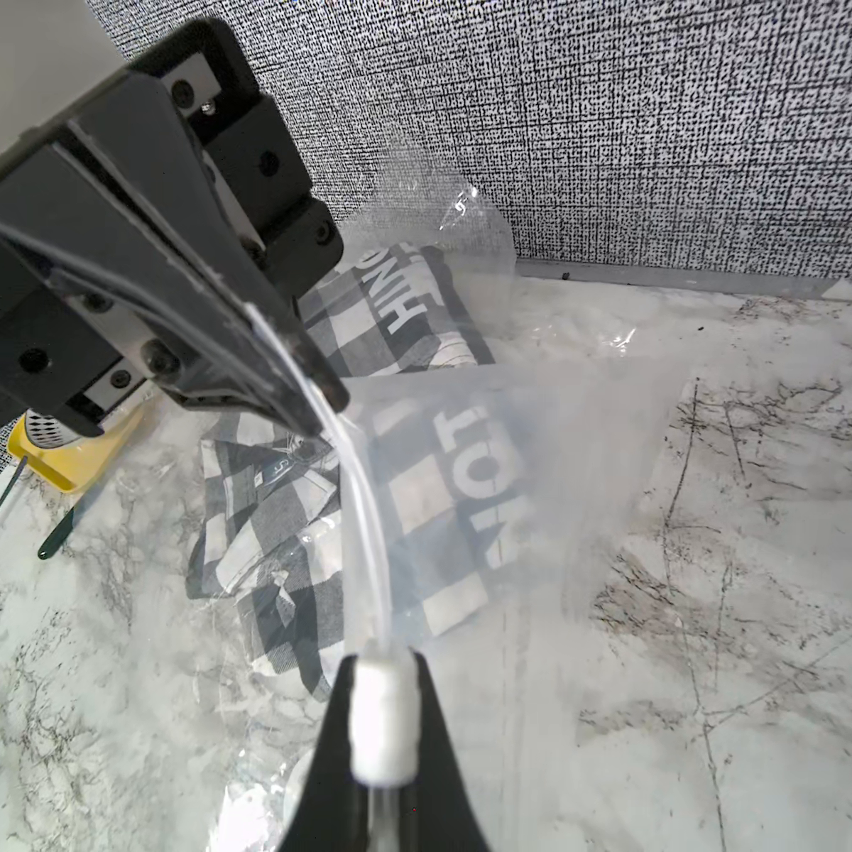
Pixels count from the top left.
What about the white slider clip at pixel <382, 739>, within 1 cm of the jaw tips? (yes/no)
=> No.
